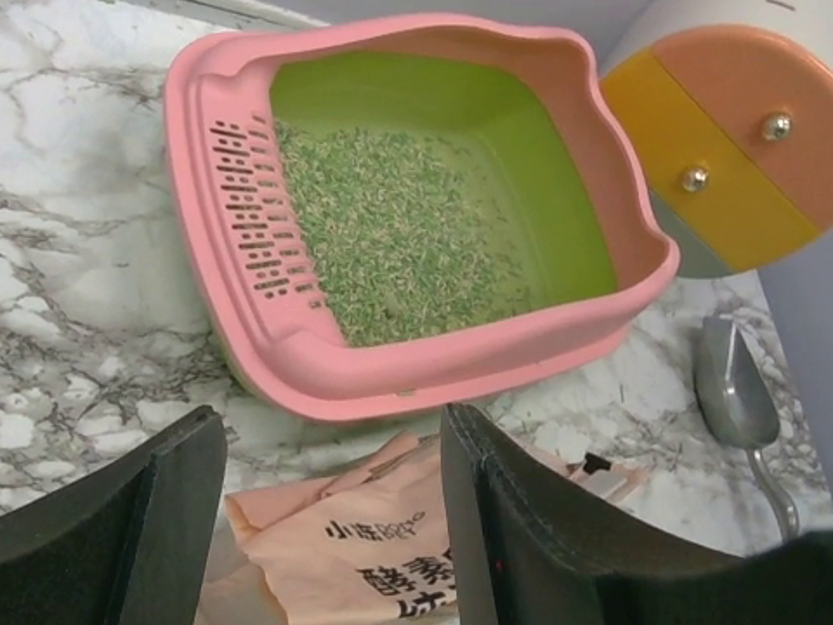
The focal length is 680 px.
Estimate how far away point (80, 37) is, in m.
0.507
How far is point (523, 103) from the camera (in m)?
0.612
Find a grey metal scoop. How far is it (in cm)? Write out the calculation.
Position in the image: (733, 394)
Edge pixels: (720, 441), (777, 414)
Size in pixels = sqrt((777 - 720)^2 + (441 - 414)^2) = 63 px
Actual size ≈ 6.6 cm
Depth = focal length * actual size / size in pixels = 680 * 6.6 / 63 = 71.2 cm
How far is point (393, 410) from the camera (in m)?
0.425
